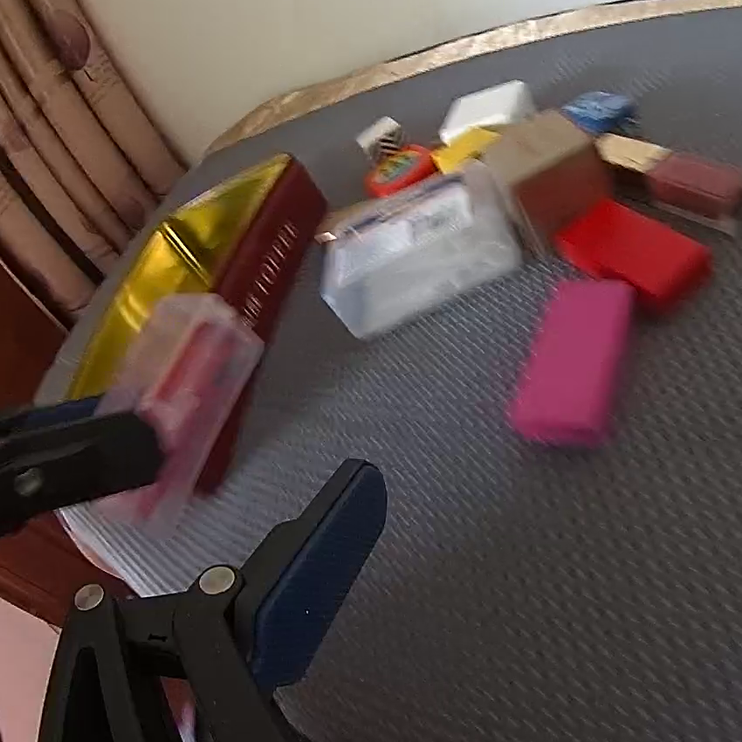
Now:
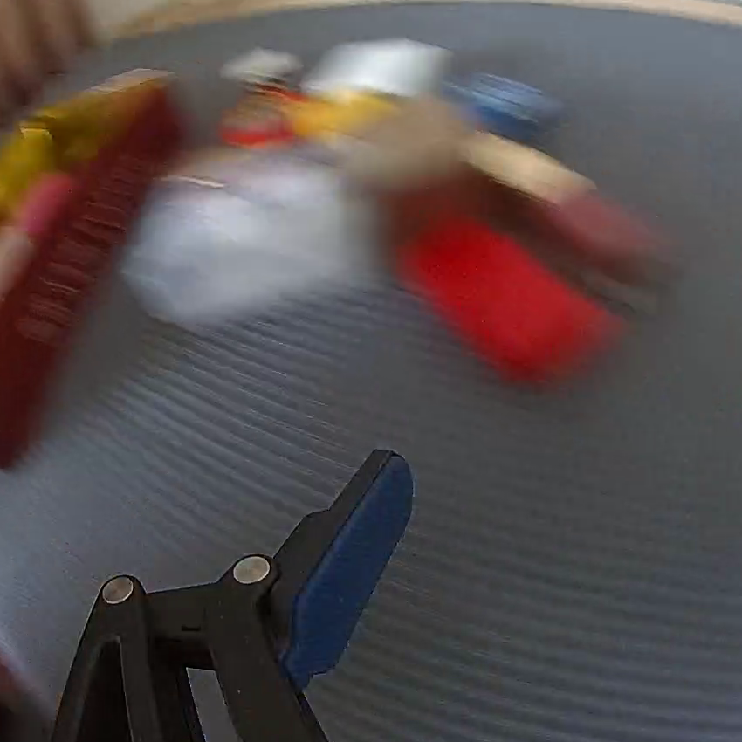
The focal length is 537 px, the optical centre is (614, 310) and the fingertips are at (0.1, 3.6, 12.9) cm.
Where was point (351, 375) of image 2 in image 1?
[503, 346]
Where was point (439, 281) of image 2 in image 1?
[584, 250]
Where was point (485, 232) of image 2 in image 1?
[615, 206]
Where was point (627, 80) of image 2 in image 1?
[693, 71]
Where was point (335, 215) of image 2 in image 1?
[482, 222]
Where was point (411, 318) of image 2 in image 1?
[556, 286]
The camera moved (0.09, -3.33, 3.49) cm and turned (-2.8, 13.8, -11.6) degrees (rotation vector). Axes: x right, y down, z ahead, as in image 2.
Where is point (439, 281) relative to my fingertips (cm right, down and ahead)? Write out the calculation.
In image 1: (584, 250)
Lens distortion: small
Without the rotation = (584, 250) rotated by (2.8, -13.8, 11.6) degrees = (466, 202)
Disparity in y = 202 - 281 = -79 px
Pixels from centre = 202 - 310 = -108 px
Depth = (focal length × move down - pixels from centre × move ahead) / disparity = (537 × (-3.33) - (-108) × 3.49) / (-79) = (-1788.21 - (-376.92)) / (-79) = -1411.29 / (-79) = 17.9 cm
Right of the camera ≈ -6.0 cm
Down from the camera ≈ -1.0 cm
Offset = (right, down, depth) - fingertips = (-6.0, -1.0, 17.9) - (0.1, 3.6, 12.9) = (-6.1, -4.6, 5.0) cm
Is that point where the fingertips would close? no
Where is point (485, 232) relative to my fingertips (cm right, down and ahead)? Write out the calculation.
In image 1: (615, 206)
Lens distortion: small
Without the rotation = (615, 206) rotated by (2.8, -13.8, 11.6) degrees = (508, 165)
Disparity in y = 165 - 232 = -67 px
Pixels from centre = 165 - 310 = -145 px
Depth = (focal length × move down - pixels from centre × move ahead) / disparity = (537 × (-3.33) - (-145) × 3.49) / (-67) = (-1788.21 - (-506.05)) / (-67) = -1282.16 / (-67) = 19.1 cm
Right of the camera = (x - centre x) × depth / focal length = (485 - 614) × 19.1 / 537 = -4.6 cm
Down from the camera = (y - centre y) × depth / focal length = (232 - 310) × 19.1 / 537 = -2.8 cm
Offset = (right, down, depth) - fingertips = (-4.6, -2.8, 19.1) - (0.1, 3.6, 12.9) = (-4.7, -6.4, 6.2) cm
Is that point where the fingertips would close? no
